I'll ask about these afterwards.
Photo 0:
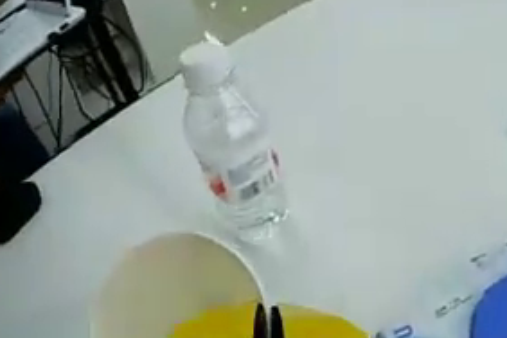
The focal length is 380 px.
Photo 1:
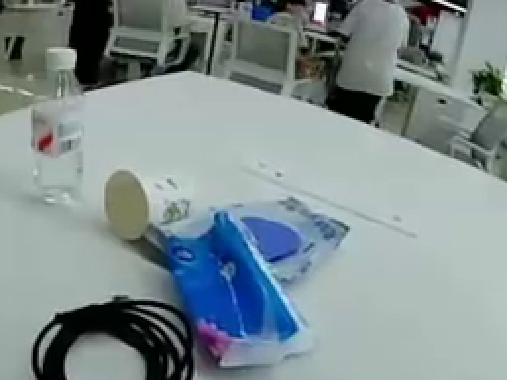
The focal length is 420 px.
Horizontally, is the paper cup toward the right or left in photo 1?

left

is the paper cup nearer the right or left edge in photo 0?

left

